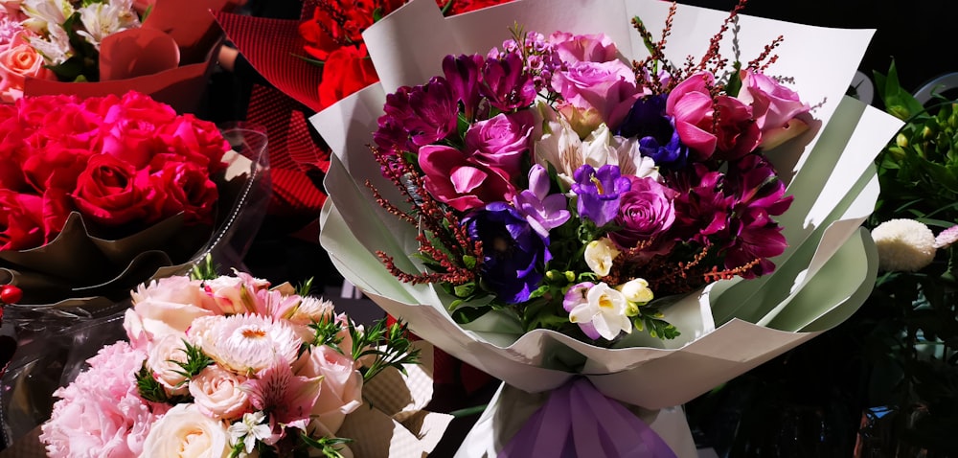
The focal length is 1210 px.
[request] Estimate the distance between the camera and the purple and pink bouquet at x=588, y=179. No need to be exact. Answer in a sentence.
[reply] Looking through the camera, the purple and pink bouquet at x=588, y=179 is about 30 in away.
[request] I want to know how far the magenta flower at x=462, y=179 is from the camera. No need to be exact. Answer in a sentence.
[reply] Relative to the camera, the magenta flower at x=462, y=179 sits at a depth of 31 in.
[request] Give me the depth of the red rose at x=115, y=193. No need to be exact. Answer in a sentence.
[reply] Measured from the camera, the red rose at x=115, y=193 is 37 in away.
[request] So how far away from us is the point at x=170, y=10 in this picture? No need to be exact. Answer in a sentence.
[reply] The point at x=170, y=10 has a depth from the camera of 47 in.
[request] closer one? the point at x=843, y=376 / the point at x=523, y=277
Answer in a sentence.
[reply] Comparing the point at x=843, y=376 and the point at x=523, y=277, the smaller distance from the camera belongs to the point at x=523, y=277.
